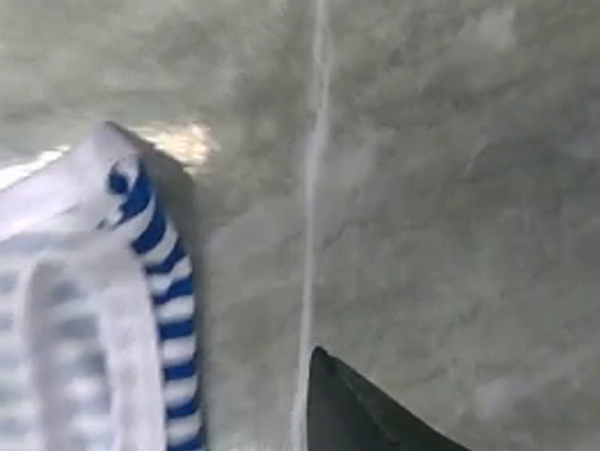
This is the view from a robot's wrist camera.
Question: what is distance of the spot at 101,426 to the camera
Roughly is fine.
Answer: 22 cm

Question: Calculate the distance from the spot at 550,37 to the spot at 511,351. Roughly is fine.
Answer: 7 cm

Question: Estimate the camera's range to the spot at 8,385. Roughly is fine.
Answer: 22 cm

